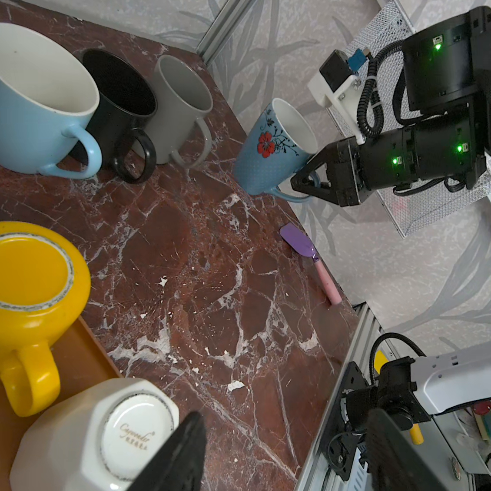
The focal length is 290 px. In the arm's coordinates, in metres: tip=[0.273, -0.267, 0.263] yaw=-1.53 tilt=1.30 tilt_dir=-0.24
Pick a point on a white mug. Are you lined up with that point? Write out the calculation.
White mug: pixel (86, 448)
Where the gripper would land, going straight down: (114, 475)
Gap right in the image ≈ -0.019 m
Gap up in the image ≈ 0.011 m
Image right, in the arm's axes = (cos(yaw), sin(yaw)) = (cos(-1.53), sin(-1.53)) = (0.041, -0.999)
Image up, in the arm's axes = (-sin(yaw), cos(yaw)) = (0.999, 0.041)
Move = gap right × image right + gap up × image up = -0.019 × (0.041, -0.999) + 0.011 × (0.999, 0.041) = (0.010, 0.019) m
Target = tip + move = (0.273, -0.267) + (0.010, 0.019) = (0.283, -0.248) m
Distance to move = √(0.010² + 0.019²) = 0.021 m
Lined up (within 0.02 m)? 0.021 ≥ 0.02, so no
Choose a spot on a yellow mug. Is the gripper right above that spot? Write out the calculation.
Yellow mug: pixel (8, 279)
Where the gripper would land, going straight down: (114, 475)
Gap right in the image ≈ -0.093 m
Gap up in the image ≈ 0.086 m
Image right, in the arm's axes = (cos(yaw), sin(yaw)) = (cos(-1.53), sin(-1.53)) = (0.041, -0.999)
Image up, in the arm's axes = (-sin(yaw), cos(yaw)) = (0.999, 0.041)
Move = gap right × image right + gap up × image up = -0.093 × (0.041, -0.999) + 0.086 × (0.999, 0.041) = (0.082, 0.096) m
Target = tip + move = (0.273, -0.267) + (0.082, 0.096) = (0.355, -0.171) m
Distance to move = √(0.082² + 0.096²) = 0.126 m
Lined up (within 0.02 m)? 0.126 ≥ 0.02, so no
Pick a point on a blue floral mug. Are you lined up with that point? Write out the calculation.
Blue floral mug: pixel (280, 144)
Where the gripper would land, going straight down: (114, 475)
Gap right in the image ≈ 0.049 m
Gap up in the image ≈ 0.300 m
Image right, in the arm's axes = (cos(yaw), sin(yaw)) = (cos(-1.53), sin(-1.53)) = (0.041, -0.999)
Image up, in the arm's axes = (-sin(yaw), cos(yaw)) = (0.999, 0.041)
Move = gap right × image right + gap up × image up = 0.049 × (0.041, -0.999) + 0.300 × (0.999, 0.041) = (0.302, -0.037) m
Target = tip + move = (0.273, -0.267) + (0.302, -0.037) = (0.575, -0.304) m
Distance to move = √(0.302² + (-0.037)²) = 0.304 m
Lined up (within 0.02 m)? 0.304 ≥ 0.02, so no
